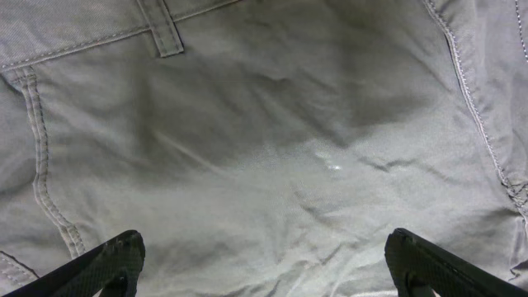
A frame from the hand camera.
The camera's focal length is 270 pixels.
Is the claim 'the waistband at (x=50, y=28) is not on the left side of the photo' correct? Answer: no
If someone accidentally deleted half the image and the waistband at (x=50, y=28) survived, which half went, left or right? Answer: right
